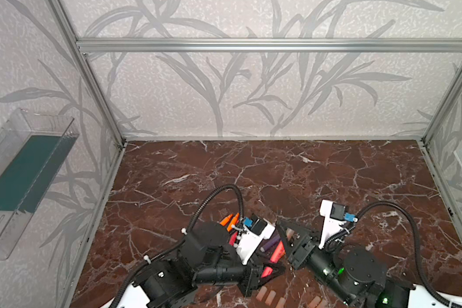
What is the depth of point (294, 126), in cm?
124.2
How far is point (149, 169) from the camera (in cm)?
115.3
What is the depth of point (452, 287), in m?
0.887
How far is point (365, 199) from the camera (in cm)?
106.9
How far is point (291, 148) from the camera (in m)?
1.215
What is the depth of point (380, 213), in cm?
103.5
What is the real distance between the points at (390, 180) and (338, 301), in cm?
47.5
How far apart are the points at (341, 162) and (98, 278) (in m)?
0.858
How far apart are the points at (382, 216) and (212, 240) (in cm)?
67.6
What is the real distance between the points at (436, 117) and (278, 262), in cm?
88.5
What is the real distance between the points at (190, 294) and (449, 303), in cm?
41.5
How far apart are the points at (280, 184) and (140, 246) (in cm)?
48.3
